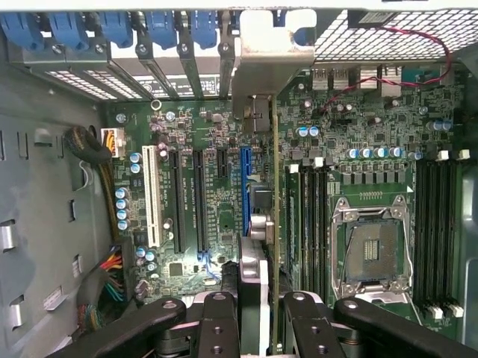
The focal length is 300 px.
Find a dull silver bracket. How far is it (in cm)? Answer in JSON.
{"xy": [278, 51], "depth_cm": 9.5}
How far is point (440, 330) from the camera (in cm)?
28.9
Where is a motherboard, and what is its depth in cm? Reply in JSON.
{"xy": [370, 162], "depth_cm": 26.8}
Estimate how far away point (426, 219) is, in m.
0.275
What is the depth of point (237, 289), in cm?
12.0
